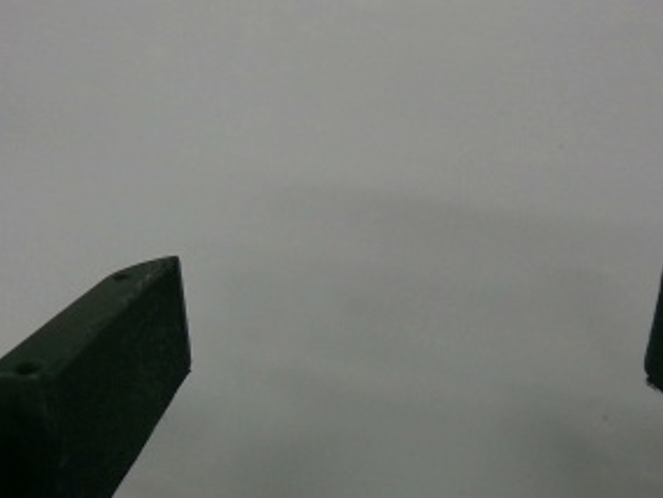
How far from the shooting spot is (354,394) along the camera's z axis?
0.387ft

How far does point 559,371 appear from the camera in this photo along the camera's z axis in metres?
0.117

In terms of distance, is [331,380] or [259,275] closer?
[331,380]

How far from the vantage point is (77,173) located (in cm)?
17.3

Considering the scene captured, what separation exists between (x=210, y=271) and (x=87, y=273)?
0.034m

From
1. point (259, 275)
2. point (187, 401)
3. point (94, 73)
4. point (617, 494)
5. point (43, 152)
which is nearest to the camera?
point (617, 494)

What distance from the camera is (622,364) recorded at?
0.384 feet

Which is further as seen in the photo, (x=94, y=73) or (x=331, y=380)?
(x=94, y=73)

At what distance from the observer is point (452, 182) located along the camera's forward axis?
15.9 centimetres

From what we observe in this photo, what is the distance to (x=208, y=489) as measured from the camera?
0.108 m

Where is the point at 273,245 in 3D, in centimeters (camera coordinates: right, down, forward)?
(-1.6, -0.1, 14.8)

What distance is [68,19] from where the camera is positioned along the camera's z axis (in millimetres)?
240

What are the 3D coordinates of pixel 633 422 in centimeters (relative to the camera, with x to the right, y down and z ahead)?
(6.8, 3.9, 10.8)

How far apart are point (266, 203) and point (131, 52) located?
112 mm

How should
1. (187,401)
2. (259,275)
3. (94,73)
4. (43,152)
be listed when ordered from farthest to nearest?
1. (94,73)
2. (43,152)
3. (259,275)
4. (187,401)

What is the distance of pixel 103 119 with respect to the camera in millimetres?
190

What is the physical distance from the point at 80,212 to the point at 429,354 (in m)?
0.114

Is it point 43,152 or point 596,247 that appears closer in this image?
point 596,247

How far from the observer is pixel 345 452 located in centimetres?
11.0

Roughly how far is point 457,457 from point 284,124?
0.410 ft

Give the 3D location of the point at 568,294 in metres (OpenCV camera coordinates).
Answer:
(0.064, 0.012, 0.130)

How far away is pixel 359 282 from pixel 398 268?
1.2 centimetres
